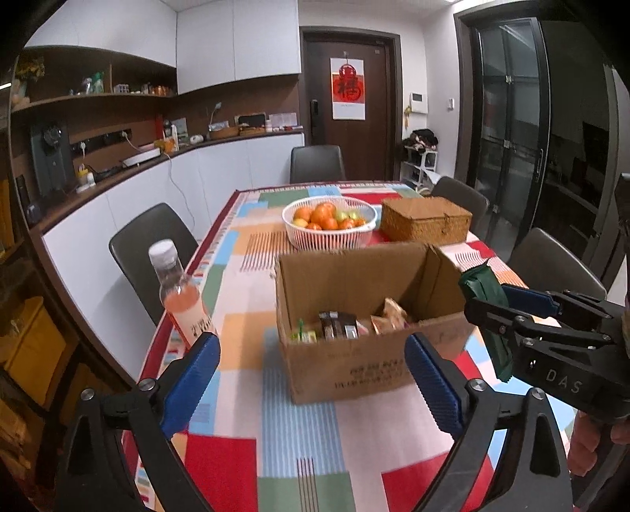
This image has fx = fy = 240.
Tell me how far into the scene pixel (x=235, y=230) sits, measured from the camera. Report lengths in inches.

The depth is 29.9 inches.

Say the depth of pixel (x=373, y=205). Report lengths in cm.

Approximately 89.8 centimetres.

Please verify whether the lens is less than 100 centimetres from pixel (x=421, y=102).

Nope.

